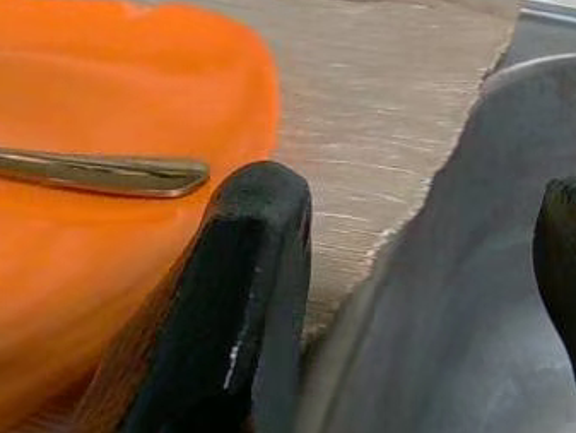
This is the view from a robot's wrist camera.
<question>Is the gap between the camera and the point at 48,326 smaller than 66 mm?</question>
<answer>No</answer>
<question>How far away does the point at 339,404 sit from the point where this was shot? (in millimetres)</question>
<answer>126 mm, roughly.</answer>
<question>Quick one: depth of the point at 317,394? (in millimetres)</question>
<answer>122 mm from the camera.</answer>
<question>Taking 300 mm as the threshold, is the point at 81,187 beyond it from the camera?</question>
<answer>No</answer>
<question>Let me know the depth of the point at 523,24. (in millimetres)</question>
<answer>308 mm or so.</answer>
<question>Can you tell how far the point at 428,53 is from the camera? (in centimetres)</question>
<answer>It's about 25.4 cm away.</answer>
